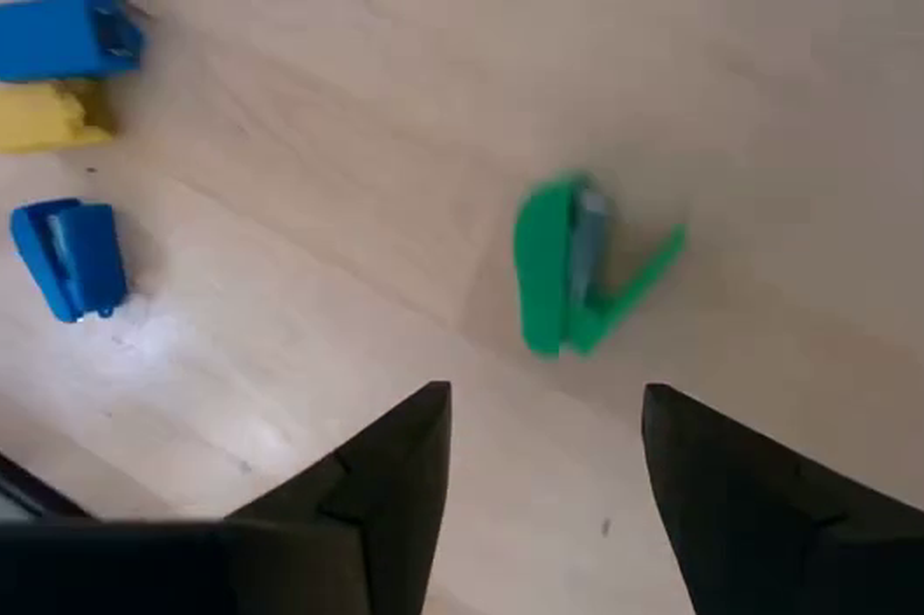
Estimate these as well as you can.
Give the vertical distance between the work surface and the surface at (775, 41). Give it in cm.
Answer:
0.0
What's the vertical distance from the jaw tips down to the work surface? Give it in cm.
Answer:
3.4
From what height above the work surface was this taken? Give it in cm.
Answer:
12.5
